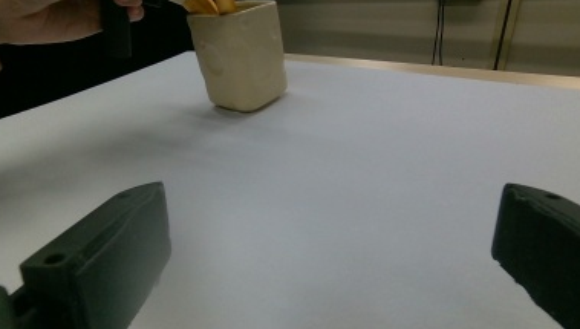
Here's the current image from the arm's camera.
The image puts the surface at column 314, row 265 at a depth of 7.6 inches.
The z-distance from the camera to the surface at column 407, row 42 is 55.9 inches.
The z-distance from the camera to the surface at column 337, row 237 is 8.3 inches.
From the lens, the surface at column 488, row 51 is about 50.5 inches away.
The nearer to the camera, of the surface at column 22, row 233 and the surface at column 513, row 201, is the surface at column 513, row 201.
